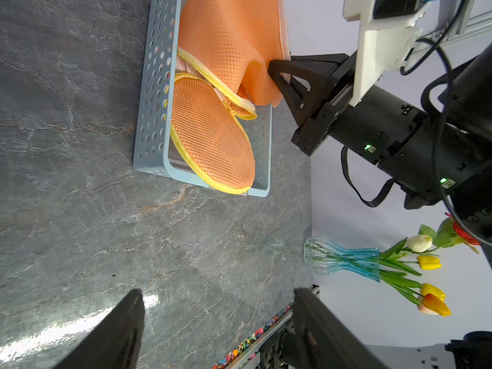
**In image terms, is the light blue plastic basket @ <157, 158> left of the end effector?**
Yes.

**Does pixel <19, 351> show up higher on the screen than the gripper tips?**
No.

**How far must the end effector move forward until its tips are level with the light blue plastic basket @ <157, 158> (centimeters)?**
The along-axis distance from the fingertips to the light blue plastic basket @ <157, 158> works out to 13.4 cm.

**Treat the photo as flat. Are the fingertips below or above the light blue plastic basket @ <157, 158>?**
The fingertips appear below the light blue plastic basket @ <157, 158> in the photo.

